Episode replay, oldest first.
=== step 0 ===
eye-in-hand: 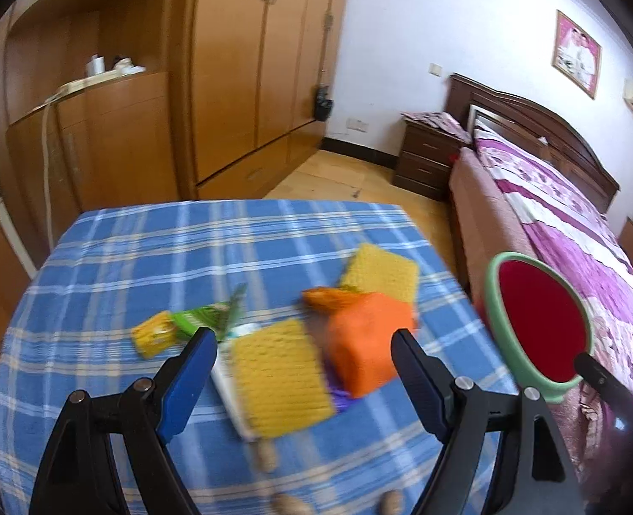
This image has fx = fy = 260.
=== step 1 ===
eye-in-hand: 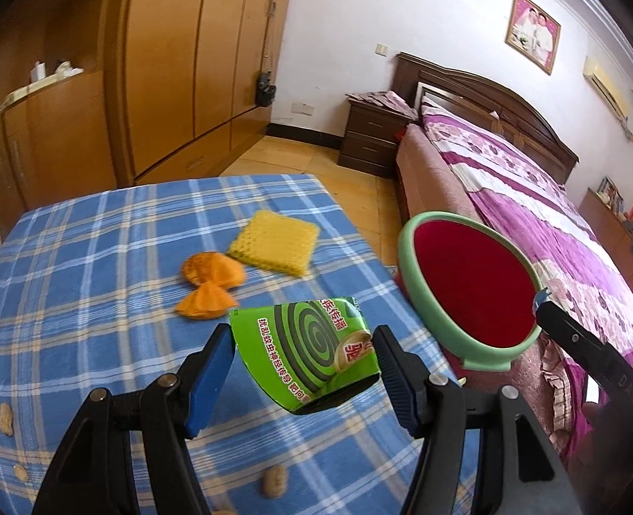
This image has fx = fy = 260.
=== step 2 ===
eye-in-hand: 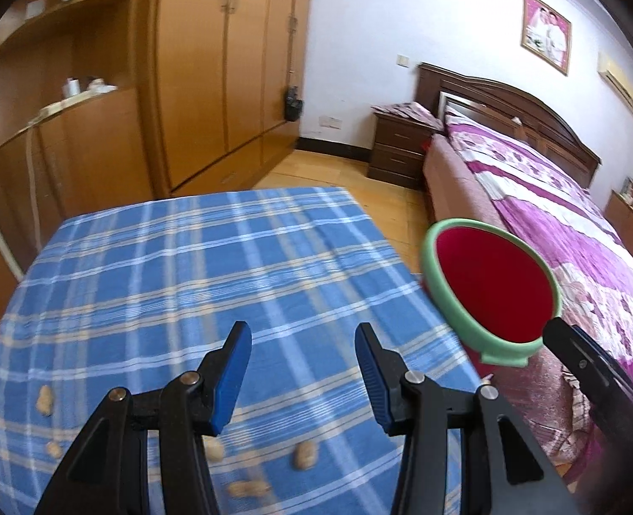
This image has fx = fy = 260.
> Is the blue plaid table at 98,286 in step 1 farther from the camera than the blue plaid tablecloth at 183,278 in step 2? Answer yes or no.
no
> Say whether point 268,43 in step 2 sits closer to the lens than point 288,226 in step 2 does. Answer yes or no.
no
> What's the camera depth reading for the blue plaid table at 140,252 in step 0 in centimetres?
roughly 26.9 centimeters
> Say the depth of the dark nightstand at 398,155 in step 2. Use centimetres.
roughly 171.4 centimeters
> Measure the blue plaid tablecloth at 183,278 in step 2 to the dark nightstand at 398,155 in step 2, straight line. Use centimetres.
roughly 179.6 centimeters
